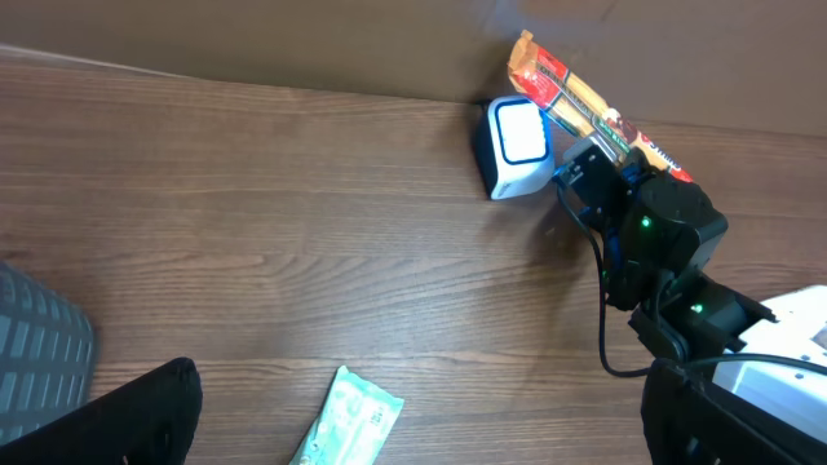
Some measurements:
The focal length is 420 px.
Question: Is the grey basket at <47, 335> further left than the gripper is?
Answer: Yes

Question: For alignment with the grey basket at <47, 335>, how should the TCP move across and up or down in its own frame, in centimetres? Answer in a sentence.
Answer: It's 30.4 centimeters to the left and 15.3 centimeters down in the gripper's frame.

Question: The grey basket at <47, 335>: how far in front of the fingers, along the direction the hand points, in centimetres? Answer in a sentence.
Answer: Measured along the approach axis, the fingertips are short of the grey basket at <47, 335> by 19.9 centimeters.

